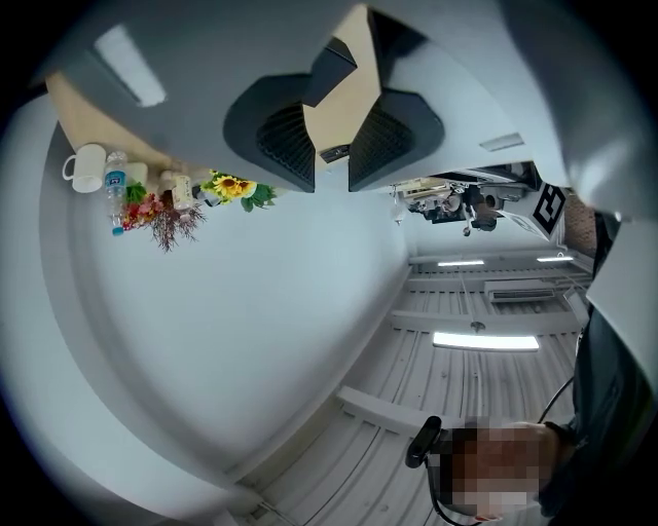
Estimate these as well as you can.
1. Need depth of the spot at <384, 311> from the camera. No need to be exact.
2.5 m.
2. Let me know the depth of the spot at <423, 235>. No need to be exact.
4.0 m.
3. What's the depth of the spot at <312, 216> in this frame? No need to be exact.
1.4 m.
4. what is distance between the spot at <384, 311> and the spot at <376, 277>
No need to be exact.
0.6 m.
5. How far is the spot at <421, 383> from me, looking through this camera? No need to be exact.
1.4 m.
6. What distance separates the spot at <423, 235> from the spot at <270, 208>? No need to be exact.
4.3 m.
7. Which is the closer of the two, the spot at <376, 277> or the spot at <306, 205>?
The spot at <306, 205>.
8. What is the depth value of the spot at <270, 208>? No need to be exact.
1.1 m.
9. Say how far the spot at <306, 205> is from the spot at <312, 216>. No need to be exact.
0.1 m.
